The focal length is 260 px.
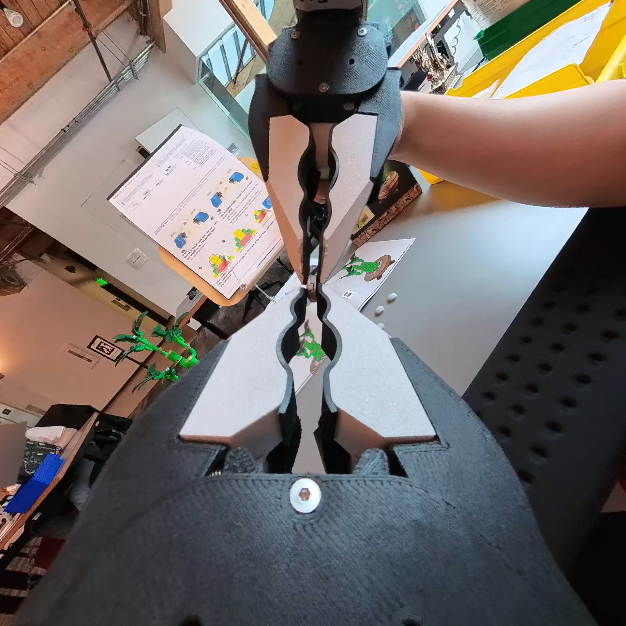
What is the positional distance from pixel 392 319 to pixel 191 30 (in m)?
4.908

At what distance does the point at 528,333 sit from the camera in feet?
0.808

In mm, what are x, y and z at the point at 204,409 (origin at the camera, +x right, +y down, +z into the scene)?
(-29, 26, 71)

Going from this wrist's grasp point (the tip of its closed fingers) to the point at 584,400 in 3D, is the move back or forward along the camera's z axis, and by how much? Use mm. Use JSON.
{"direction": "forward", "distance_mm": 39}

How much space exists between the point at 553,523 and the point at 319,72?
0.316 meters

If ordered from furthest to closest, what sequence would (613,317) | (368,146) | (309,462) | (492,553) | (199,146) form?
(199,146) > (309,462) > (613,317) > (368,146) > (492,553)

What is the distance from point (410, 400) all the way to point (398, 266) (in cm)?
45.3

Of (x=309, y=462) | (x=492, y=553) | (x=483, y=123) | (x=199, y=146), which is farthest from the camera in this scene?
(x=199, y=146)

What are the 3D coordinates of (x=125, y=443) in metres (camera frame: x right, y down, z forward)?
(-0.045, 0.031, 0.063)

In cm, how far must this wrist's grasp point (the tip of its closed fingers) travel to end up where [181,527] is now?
12.1

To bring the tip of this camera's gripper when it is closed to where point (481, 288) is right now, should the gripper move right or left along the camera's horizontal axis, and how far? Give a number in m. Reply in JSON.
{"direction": "right", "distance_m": 0.216}

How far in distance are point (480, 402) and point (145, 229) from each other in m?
0.722

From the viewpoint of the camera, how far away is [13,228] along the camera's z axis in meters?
4.586

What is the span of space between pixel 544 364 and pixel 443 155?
8.29 inches

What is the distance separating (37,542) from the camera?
2.283m

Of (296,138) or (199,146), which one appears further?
(199,146)

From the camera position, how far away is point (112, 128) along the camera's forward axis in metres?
3.624

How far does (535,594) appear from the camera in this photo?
0.039 m

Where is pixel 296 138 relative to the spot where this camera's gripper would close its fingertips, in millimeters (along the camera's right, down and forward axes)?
(-10, -90, 5)

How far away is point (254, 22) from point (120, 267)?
3.530 metres

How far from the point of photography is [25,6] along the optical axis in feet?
8.384

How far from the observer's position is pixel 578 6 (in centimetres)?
40.1

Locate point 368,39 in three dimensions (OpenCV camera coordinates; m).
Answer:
(0.033, -0.162, 0.155)

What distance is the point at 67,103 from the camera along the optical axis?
338.9 cm

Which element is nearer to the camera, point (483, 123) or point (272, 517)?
point (272, 517)

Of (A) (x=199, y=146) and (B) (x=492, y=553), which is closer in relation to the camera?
(B) (x=492, y=553)

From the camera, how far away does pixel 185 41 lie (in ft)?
10.932
